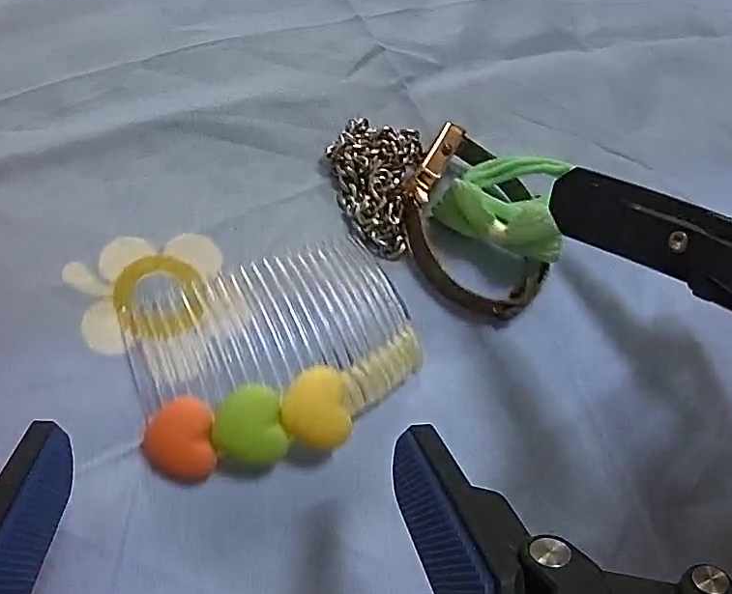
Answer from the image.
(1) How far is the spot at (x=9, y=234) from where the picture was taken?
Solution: About 15.0 centimeters.
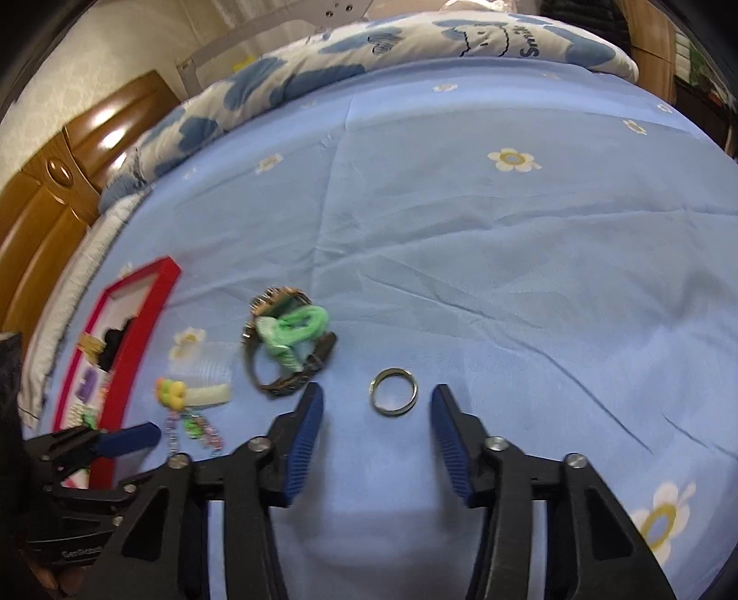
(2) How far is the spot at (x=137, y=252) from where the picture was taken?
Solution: About 37.7 centimeters.
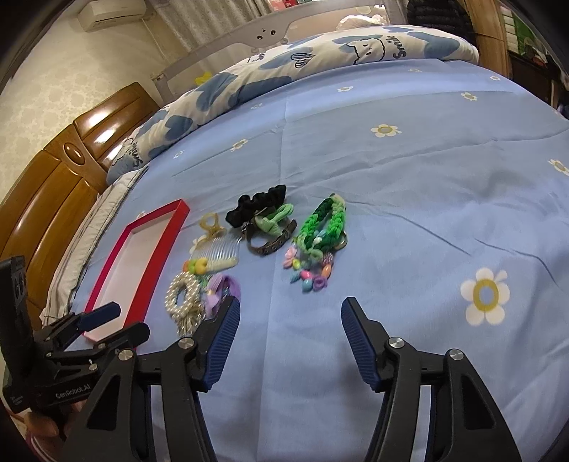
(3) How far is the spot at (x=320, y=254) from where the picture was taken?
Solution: About 18.5 centimeters.
